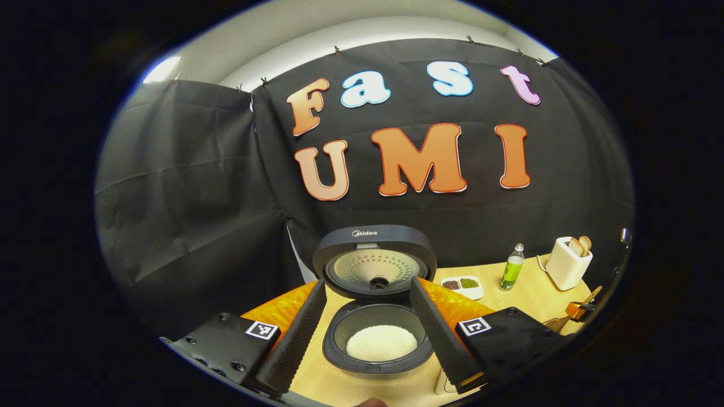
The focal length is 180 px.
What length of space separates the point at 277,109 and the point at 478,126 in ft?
3.497

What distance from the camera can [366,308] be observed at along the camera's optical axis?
14.60 inches

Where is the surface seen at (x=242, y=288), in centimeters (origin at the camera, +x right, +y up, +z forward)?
(-57.6, -46.1, 66.0)

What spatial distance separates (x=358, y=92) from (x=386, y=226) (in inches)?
29.31

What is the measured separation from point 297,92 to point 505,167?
3.656ft

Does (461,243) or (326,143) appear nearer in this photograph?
(461,243)

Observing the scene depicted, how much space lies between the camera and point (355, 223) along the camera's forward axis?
877 mm

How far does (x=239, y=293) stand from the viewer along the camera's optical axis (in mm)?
629

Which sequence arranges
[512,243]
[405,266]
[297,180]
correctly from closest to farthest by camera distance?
[405,266] < [512,243] < [297,180]

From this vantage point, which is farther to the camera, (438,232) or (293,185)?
(293,185)

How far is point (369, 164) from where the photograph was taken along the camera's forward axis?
2.495ft

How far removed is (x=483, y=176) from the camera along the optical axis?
57.9 centimetres

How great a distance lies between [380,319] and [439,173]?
598mm

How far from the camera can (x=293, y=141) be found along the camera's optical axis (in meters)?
0.895

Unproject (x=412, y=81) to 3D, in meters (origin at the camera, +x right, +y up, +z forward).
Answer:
(0.220, 0.593, 0.574)

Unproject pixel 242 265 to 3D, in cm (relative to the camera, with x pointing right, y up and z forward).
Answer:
(-57.2, -33.6, 69.8)

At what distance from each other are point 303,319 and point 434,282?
2.245 ft

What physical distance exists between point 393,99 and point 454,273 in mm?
871

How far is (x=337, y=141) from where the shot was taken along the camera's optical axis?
2.585 ft

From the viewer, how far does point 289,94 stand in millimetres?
819

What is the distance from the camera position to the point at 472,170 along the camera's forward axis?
1.939 feet

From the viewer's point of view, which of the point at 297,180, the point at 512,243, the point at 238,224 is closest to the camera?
the point at 512,243
